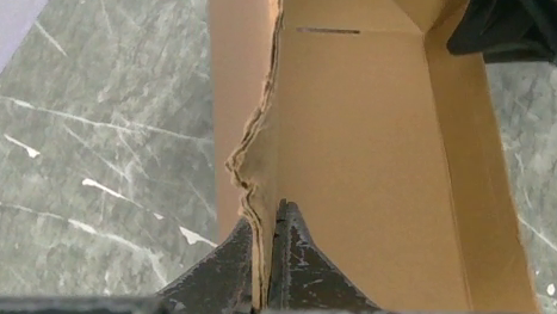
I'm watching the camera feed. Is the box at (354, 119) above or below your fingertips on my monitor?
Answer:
above
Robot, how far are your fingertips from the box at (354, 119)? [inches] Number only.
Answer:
11.3
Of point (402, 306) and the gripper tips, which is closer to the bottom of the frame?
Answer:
point (402, 306)
